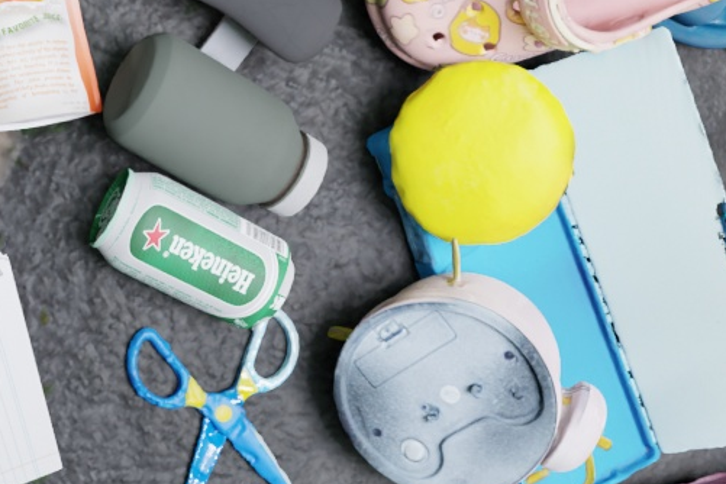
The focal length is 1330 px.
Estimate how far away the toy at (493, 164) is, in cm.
67.2
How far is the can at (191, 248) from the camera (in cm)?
68.5
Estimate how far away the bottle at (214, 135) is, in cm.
66.6
